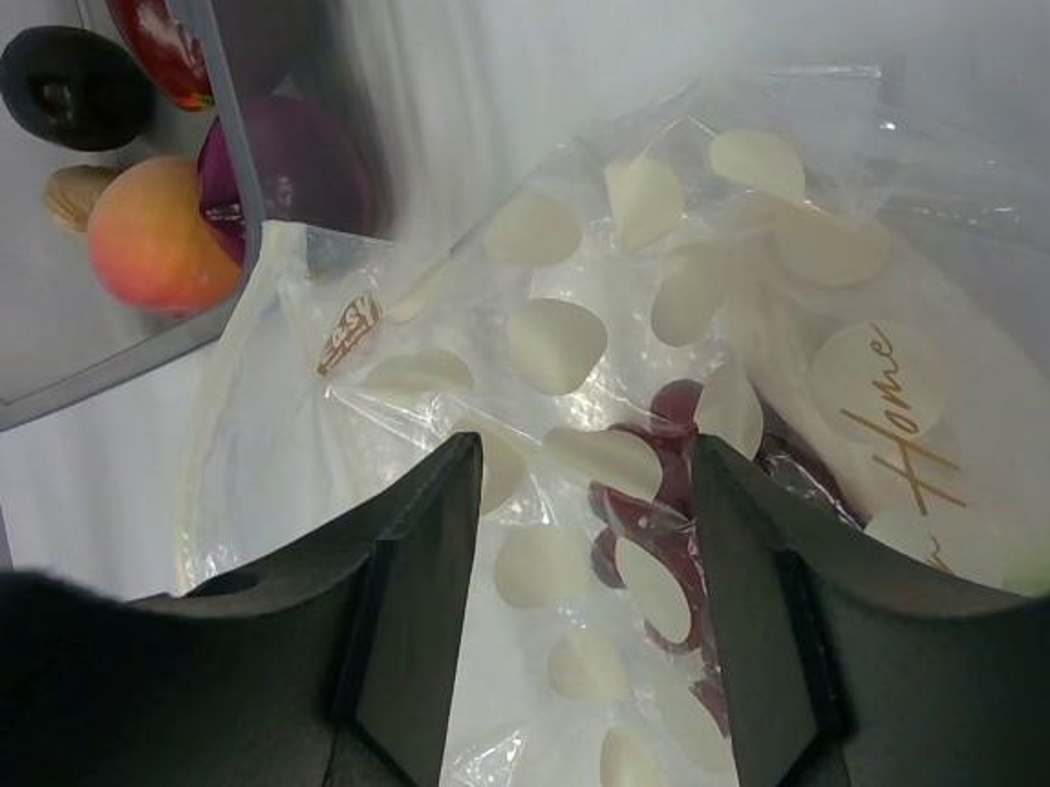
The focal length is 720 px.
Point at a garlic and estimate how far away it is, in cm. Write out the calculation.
Location: (70, 193)
Opposite edges: (57, 222), (90, 165)
Apparent span = sqrt((90 - 57)**2 + (222 - 165)**2) = 66 px
Physical span ~ 3.7 cm
Distance from the camera = focal length * physical span / apparent span = 720 * 3.7 / 66 = 40.4 cm
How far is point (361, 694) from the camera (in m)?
0.073
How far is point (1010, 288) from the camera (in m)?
0.195
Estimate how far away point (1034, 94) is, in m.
0.186
